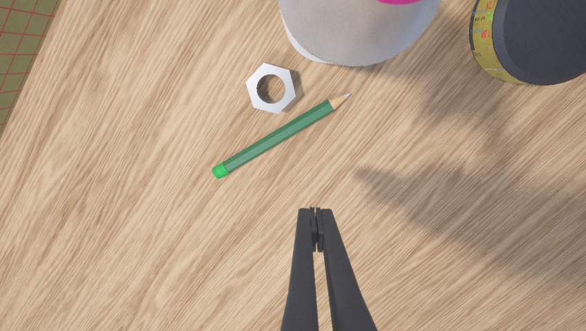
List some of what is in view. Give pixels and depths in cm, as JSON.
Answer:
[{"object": "can", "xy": [530, 40], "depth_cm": 18.9}, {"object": "pencil", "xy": [278, 136], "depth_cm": 23.5}, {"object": "nut", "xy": [256, 92], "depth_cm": 21.7}]

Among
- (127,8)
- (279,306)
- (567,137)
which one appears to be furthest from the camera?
(279,306)

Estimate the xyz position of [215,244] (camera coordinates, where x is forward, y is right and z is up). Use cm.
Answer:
(28.0, -7.1, -7.3)

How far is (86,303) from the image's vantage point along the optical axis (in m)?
0.304

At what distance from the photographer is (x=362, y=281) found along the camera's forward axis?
0.294 meters

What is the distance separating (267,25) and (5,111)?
849 mm

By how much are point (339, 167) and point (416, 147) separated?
6.5cm

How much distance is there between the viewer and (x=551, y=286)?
29.6cm

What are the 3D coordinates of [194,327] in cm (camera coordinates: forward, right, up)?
(31.4, -10.2, -16.8)

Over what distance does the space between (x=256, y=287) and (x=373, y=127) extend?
0.618 ft

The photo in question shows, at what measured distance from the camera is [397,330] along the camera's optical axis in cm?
31.5

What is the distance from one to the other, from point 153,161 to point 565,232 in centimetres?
37.2

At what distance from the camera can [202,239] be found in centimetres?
27.8

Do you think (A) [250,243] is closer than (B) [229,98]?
No

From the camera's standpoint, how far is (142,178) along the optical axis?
258mm

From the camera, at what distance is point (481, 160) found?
0.827 ft

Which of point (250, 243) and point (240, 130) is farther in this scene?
point (250, 243)

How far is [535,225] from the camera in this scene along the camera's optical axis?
27.3 cm
